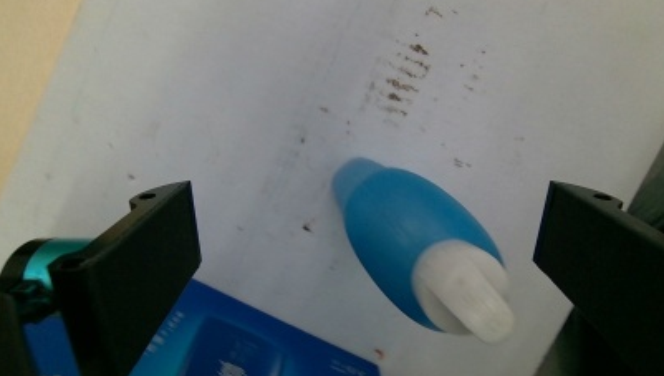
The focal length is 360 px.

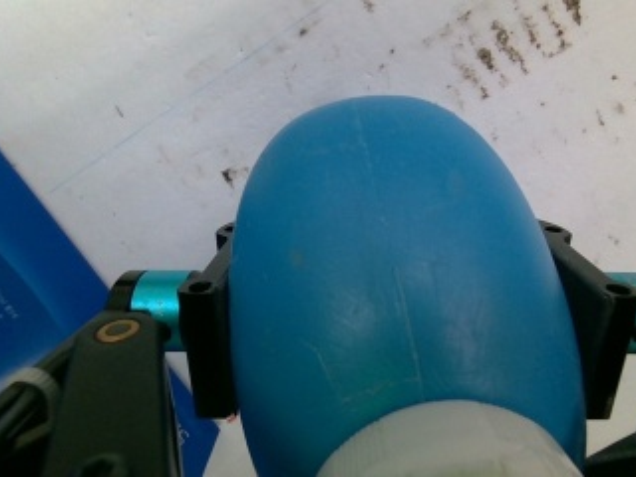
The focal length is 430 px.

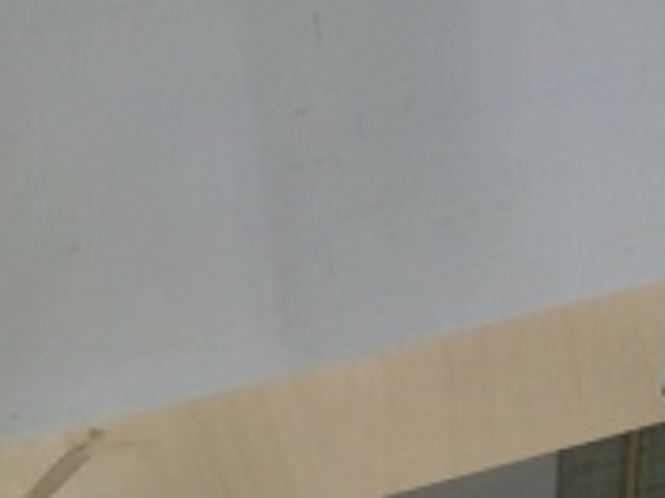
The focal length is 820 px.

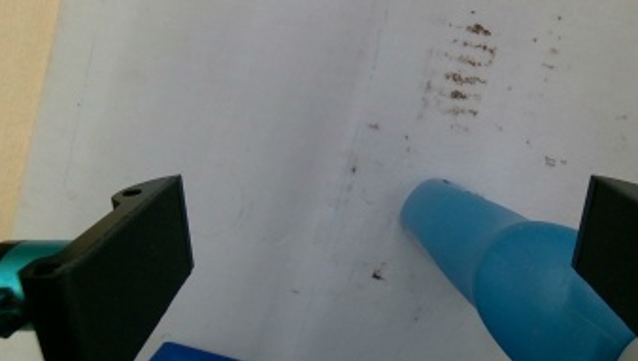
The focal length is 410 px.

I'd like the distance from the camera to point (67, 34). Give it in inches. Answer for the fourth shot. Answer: 10.6 inches
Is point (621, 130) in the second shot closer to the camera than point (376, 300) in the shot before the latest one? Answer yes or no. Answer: yes
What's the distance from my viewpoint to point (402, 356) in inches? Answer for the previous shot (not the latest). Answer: 19.0 inches
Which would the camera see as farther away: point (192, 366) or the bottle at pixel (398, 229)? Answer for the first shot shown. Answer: point (192, 366)
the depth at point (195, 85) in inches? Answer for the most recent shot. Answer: 10.7 inches
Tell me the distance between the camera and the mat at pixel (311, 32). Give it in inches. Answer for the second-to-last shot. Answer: 14.8 inches
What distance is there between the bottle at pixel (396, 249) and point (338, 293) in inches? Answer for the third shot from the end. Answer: 0.5 inches
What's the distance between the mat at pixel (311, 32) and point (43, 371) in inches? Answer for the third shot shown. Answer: 8.5 inches
